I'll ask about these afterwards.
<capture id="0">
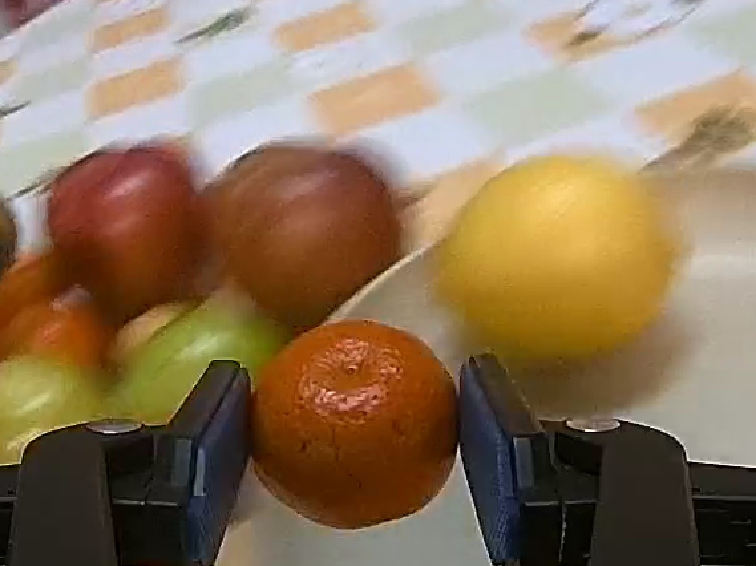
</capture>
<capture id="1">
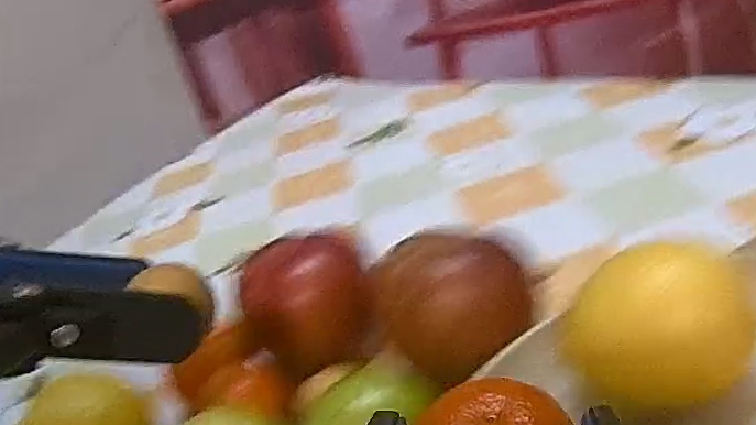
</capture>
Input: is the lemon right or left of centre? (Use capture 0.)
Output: right
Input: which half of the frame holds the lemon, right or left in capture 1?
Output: right
